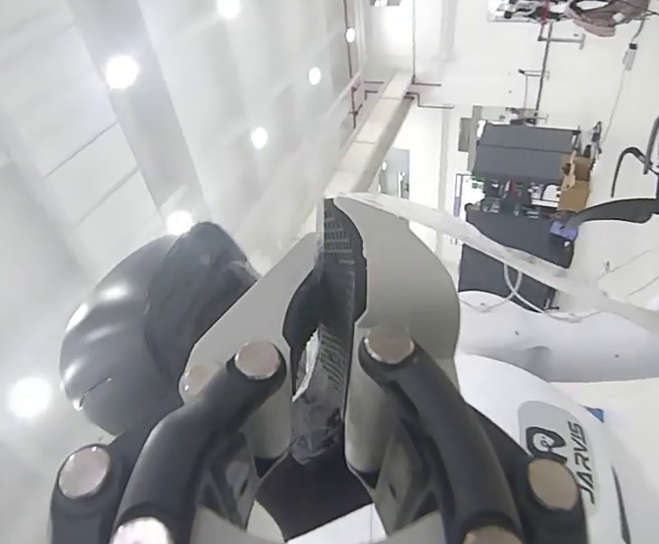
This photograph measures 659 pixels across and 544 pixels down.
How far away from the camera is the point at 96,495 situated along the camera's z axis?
7.0cm

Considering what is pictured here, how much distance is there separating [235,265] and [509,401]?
0.872 feet

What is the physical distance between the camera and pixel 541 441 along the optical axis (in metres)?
0.38

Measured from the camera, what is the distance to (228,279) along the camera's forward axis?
0.38 m

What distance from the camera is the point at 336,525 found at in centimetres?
39.2

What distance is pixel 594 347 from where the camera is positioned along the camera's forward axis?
0.54 m

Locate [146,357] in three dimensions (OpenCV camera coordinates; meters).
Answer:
(-0.126, 0.058, 0.324)

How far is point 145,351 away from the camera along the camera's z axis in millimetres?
323

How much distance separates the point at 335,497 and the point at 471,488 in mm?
368

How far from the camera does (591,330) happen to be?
54.4 cm

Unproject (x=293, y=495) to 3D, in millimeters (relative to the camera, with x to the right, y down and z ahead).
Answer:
(-32, 187, 406)

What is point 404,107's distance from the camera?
7.61 m

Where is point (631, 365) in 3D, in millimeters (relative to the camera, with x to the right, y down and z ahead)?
(347, 110, 541)

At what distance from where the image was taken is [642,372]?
545 millimetres
